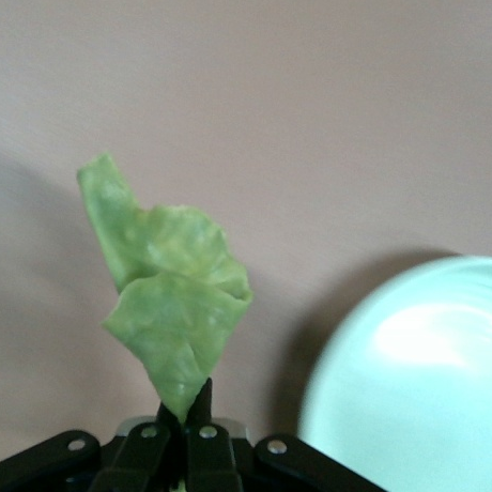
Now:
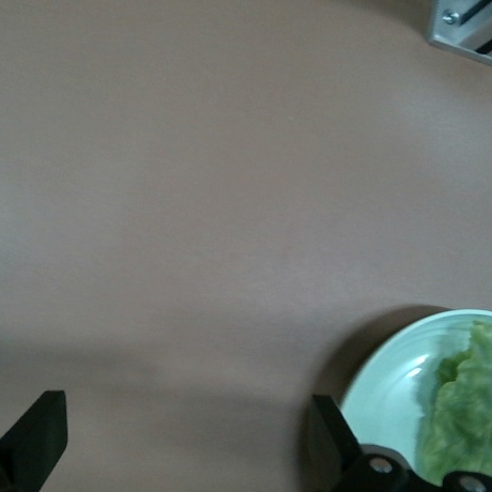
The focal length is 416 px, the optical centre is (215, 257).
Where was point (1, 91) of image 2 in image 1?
out of view
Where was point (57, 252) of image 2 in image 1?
[78, 104]
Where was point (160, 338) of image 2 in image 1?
hidden
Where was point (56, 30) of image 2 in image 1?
out of view
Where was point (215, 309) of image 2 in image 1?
[247, 215]
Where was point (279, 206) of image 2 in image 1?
[349, 114]
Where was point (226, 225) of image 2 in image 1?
[282, 120]
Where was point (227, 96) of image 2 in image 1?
out of view
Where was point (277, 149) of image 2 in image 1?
[362, 44]
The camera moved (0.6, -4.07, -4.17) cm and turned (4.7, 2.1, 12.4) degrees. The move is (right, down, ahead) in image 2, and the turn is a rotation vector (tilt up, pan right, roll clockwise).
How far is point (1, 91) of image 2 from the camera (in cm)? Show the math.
Match in image 1: out of view, so can't triangulate
Depth ~ 25.7 cm
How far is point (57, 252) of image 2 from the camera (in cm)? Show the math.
Match in image 1: (78, 104)
Lens distortion: small
Without the rotation = (78, 104) rotated by (-4.7, -2.1, -12.4) degrees = (39, 174)
Parallax in y = 174 - 252 = -78 px
Pixels from centre = 174 - 257 = -83 px
Depth = (focal length * move down - pixels from centre * move ahead) / parallax = (416 * (-4.07) - (-83) * (-4.17)) / (-78) = (-1693.12 - 346.11) / (-78) = -2039.23 / (-78) = 26.1 cm
